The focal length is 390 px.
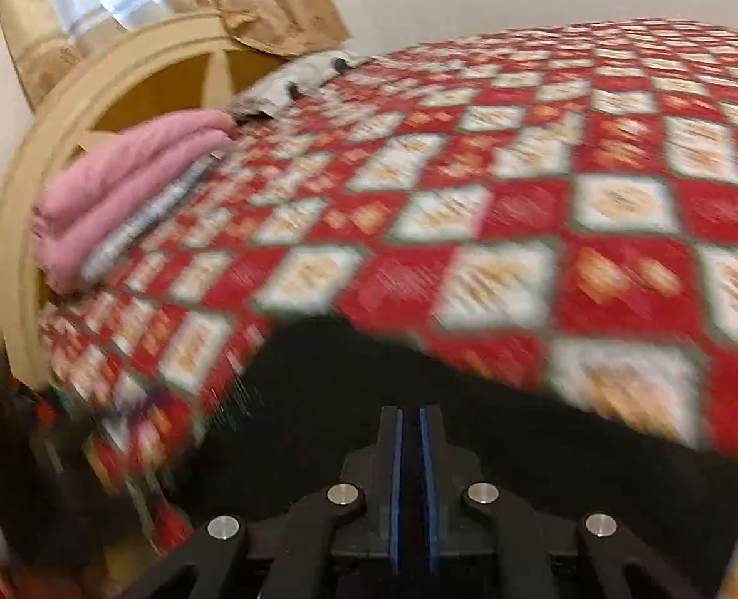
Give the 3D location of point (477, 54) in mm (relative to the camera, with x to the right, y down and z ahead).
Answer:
(257, -622, 800)

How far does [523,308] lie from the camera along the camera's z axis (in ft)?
0.756

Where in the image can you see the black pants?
(369, 387)

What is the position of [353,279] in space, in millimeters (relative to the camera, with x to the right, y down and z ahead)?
(-14, -17, 326)

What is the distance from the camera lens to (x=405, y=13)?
1645mm

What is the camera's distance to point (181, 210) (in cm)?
72.7

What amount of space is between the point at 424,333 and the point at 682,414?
169 millimetres

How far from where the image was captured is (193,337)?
1.202 ft

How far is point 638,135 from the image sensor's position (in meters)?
0.312

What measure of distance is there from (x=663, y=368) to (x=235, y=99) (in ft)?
4.635

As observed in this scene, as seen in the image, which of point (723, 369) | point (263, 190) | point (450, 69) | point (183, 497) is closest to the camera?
point (723, 369)

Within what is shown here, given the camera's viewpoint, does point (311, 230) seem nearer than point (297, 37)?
Yes

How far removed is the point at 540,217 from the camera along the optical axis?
0.290m

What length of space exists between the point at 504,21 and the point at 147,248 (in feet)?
6.400

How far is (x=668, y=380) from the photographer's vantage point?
0.484 ft

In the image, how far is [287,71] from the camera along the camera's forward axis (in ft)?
3.671

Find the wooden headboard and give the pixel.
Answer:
[150,67]

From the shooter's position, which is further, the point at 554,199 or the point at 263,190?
the point at 263,190

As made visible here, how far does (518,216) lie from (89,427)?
37.1 centimetres
